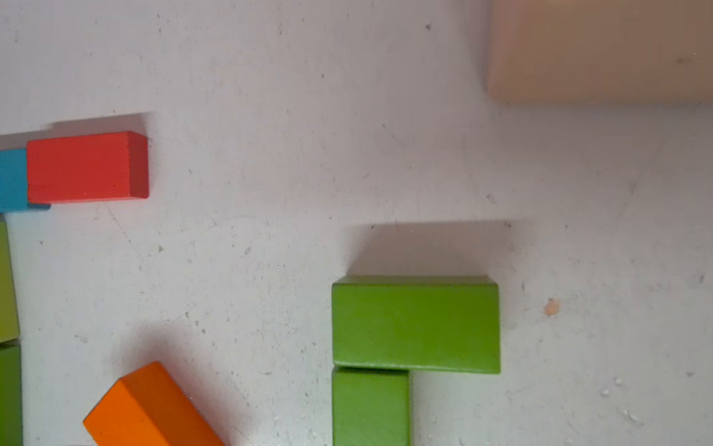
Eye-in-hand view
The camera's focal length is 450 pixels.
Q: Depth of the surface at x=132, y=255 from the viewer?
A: 22 centimetres
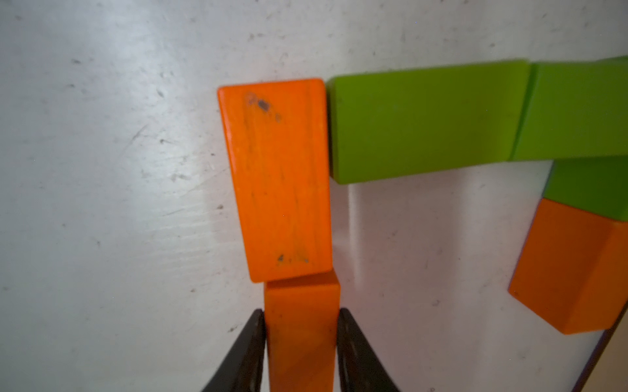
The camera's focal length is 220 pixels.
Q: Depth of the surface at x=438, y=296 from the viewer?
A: 13 centimetres
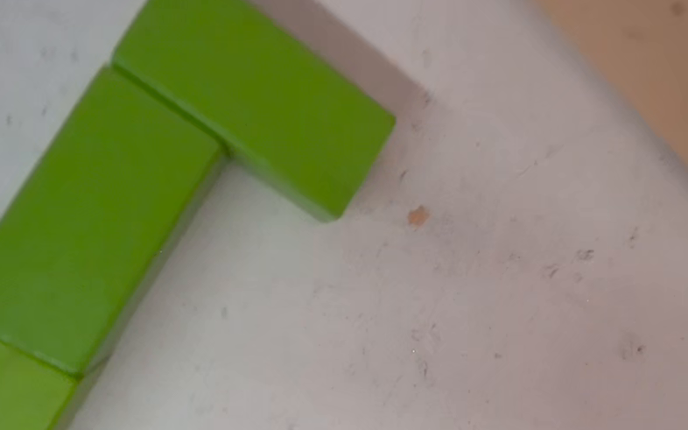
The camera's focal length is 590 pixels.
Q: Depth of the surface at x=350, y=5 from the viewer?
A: 19 centimetres
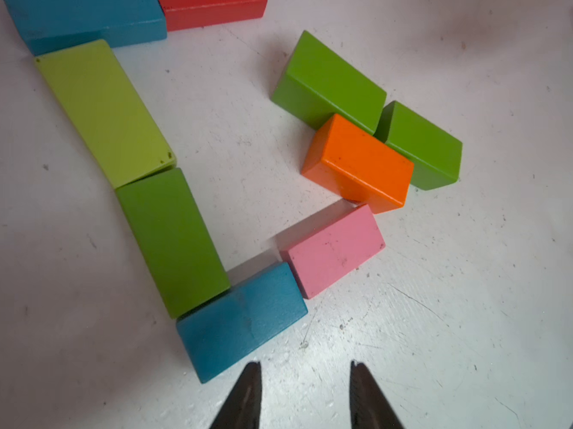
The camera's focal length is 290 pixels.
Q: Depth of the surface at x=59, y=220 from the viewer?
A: 13 centimetres
